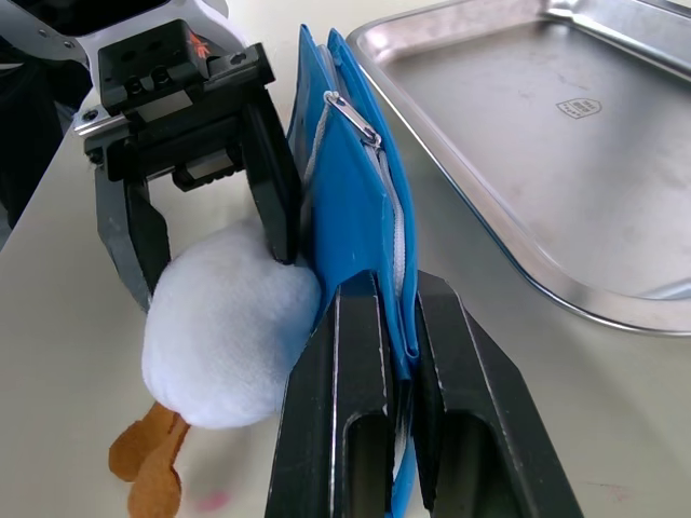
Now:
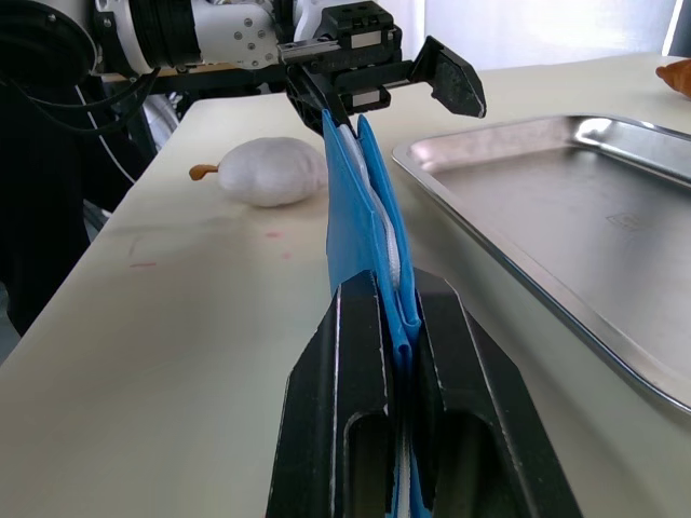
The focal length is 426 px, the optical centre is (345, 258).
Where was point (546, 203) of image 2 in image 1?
[502, 90]
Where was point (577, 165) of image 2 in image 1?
[544, 42]
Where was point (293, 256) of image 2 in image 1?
hidden
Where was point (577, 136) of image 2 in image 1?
[549, 7]
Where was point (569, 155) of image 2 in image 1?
[539, 31]
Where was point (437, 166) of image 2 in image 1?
[396, 53]
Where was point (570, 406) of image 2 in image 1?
[475, 290]
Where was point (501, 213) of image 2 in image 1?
[454, 104]
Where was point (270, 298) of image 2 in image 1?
[227, 205]
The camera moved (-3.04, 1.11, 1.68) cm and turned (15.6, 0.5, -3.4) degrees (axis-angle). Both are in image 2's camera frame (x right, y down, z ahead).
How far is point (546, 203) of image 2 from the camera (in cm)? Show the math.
In image 1: (502, 90)
Lens distortion: small
With the camera's turn undone = (502, 90) rotated by (-15.6, -0.5, 3.4) degrees = (494, 223)
Shift in x = 494 − 546 = -52 px
Pixels from centre = 494 − 345 = 149 px
Depth = (focal length × move right − pixels from centre × move ahead) / shift = (426 × (-3.04) − 149 × 1.68) / (-52) = (-1295.04 − 250.32) / (-52) = -1545.36 / (-52) = 29.7 cm
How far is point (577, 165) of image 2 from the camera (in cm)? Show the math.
In image 1: (544, 42)
Lens distortion: small
With the camera's turn undone = (544, 42) rotated by (-15.6, -0.5, 3.4) degrees = (530, 184)
Shift in x = 530 − 577 = -47 px
Pixels from centre = 530 − 345 = 185 px
Depth = (focal length × move right − pixels from centre × move ahead) / shift = (426 × (-3.04) − 185 × 1.68) / (-47) = (-1295.04 − 310.8) / (-47) = -1605.84 / (-47) = 34.2 cm
